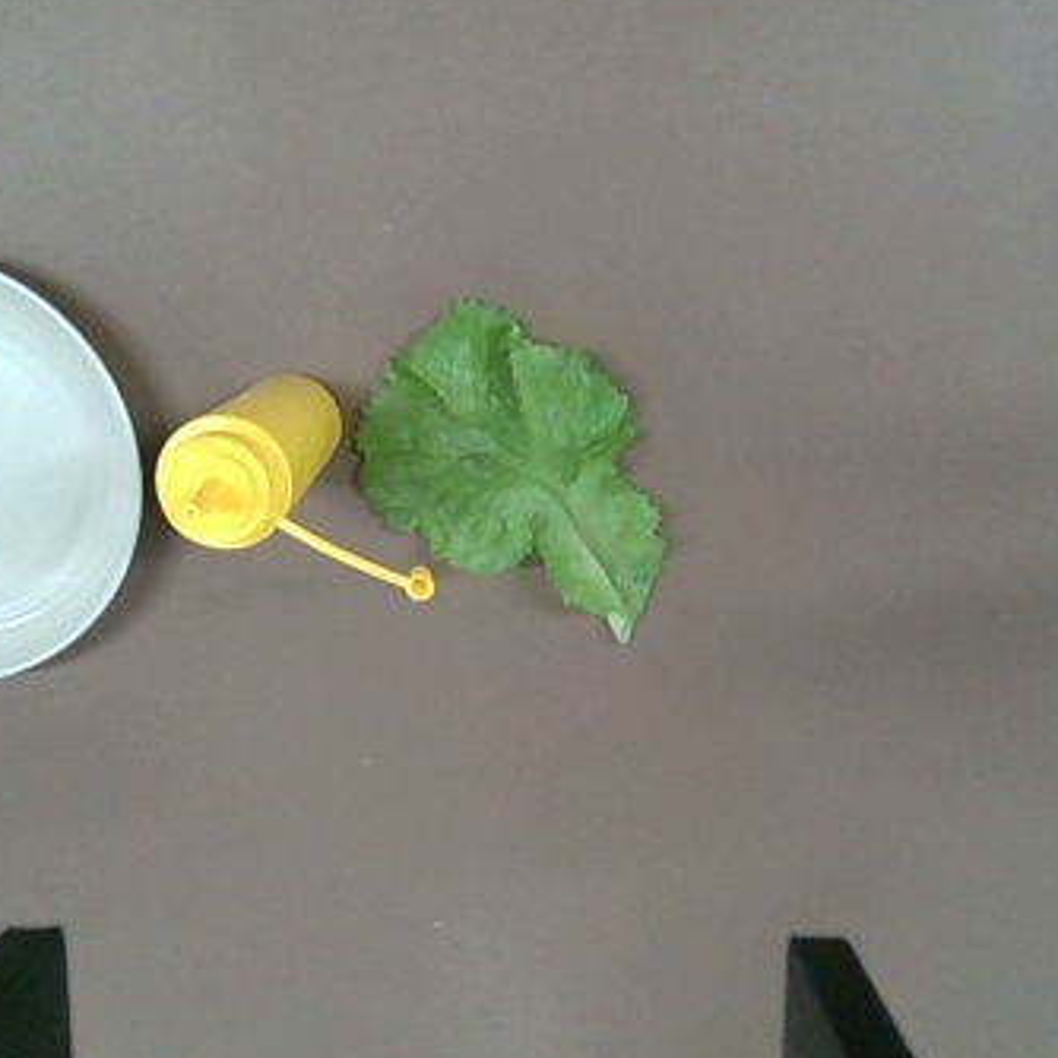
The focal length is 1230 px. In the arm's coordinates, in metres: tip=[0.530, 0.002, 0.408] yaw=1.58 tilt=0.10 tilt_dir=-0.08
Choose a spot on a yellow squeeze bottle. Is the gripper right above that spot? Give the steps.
Yellow squeeze bottle: pixel (232, 479)
Going straight down, the gripper lands at: (492, 462)
Offset right in the picture ≈ -0.084 m
Offset up in the picture ≈ 0.019 m
Picture right, in the arm's axes = (cos(yaw), sin(yaw)) = (cos(1.58), sin(1.58)) = (-0.009, 1.000)
Picture up, in the arm's axes = (-sin(yaw), cos(yaw)) = (-1.000, -0.009)
Move = offset right × picture right + offset up × picture up = -0.084 × (-0.009, 1.000) + 0.019 × (-1.000, -0.009) = (-0.018, -0.084) m
Target = tip + move = (0.530, 0.002) + (-0.018, -0.084) = (0.512, -0.082) m
Length of the move = √((-0.018)² + (-0.084)²) = 0.086 m
Lined up (within 0.02 m)? 0.086 ≥ 0.02, so no
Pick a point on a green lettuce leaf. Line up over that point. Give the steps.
Green lettuce leaf: pixel (492, 432)
Going straight down, the gripper lands at: (492, 462)
Offset right in the picture ≈ 0.000 m
Offset up in the picture ≈ 0.014 m
Picture right, in the arm's axes = (cos(yaw), sin(yaw)) = (cos(1.58), sin(1.58)) = (-0.009, 1.000)
Picture up, in the arm's axes = (-sin(yaw), cos(yaw)) = (-1.000, -0.009)
Move = offset right × picture right + offset up × picture up = 0.000 × (-0.009, 1.000) + 0.014 × (-1.000, -0.009) = (-0.014, 0.000) m
Target = tip + move = (0.530, 0.002) + (-0.014, 0.000) = (0.516, 0.002) m
Length of the move = √((-0.014)² + 0.000²) = 0.014 m
Lined up to begin with (within 0.02 m)? 0.014 < 0.02, so yes
